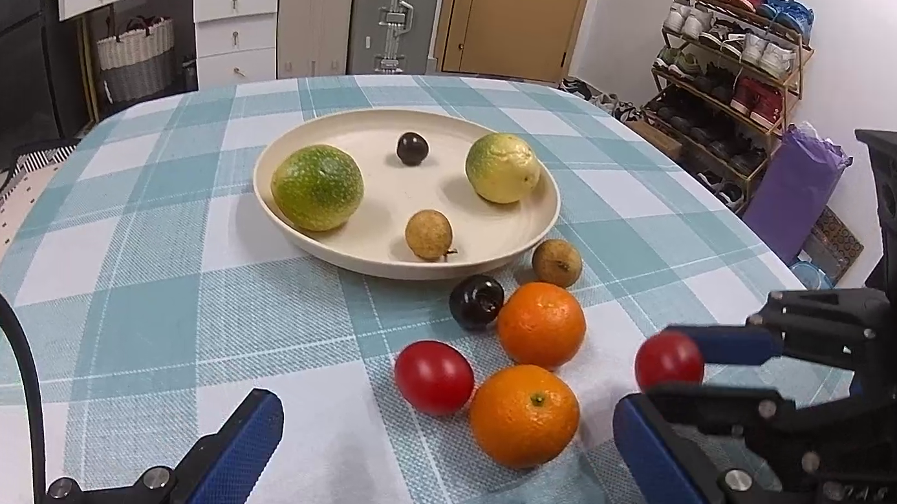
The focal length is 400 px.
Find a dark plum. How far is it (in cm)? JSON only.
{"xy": [475, 302], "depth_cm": 21.3}
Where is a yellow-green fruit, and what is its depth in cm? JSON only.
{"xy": [502, 167], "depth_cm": 28.5}
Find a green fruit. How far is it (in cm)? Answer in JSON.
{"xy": [317, 187], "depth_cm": 22.7}
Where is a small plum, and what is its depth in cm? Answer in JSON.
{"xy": [412, 148], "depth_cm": 33.4}
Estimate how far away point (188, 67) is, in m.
1.587
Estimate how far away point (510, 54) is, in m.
2.625
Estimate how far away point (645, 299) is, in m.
0.276
